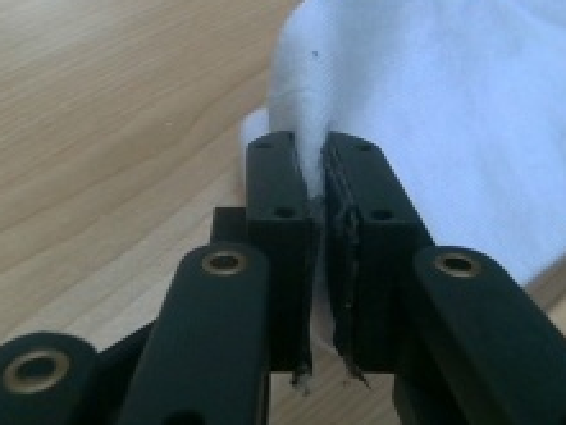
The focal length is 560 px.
Quick one: point <257, 116> nearer the lens than point <300, 47>? Write 1 for yes and 0 for no.
0
which is deeper point <321, 11> or point <293, 398>
point <293, 398>
What's the as-the-crow-flies distance from point <321, 11> to point <272, 257> in cm? Round it.
6 centimetres
Would you say point <272, 257> or point <413, 75> is farther from the camera?
point <413, 75>
Could you check if point <436, 272> is closer to the camera than 5.1 centimetres? Write 1 for yes and 0 for no.
0
